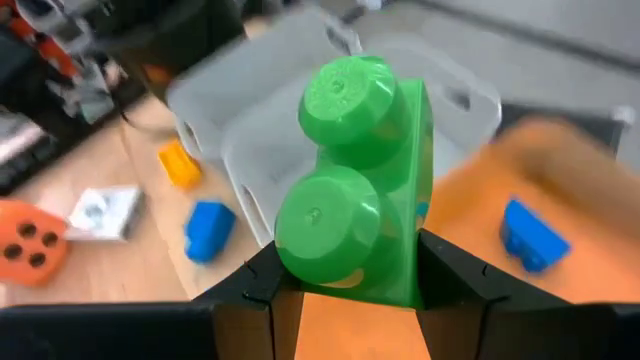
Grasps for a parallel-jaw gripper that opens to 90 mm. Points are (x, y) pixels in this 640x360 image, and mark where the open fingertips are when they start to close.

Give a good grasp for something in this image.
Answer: [[491, 260], [558, 225]]

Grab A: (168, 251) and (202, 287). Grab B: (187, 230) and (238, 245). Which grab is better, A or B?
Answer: B

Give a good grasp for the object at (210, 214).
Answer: [[182, 236], [237, 251]]

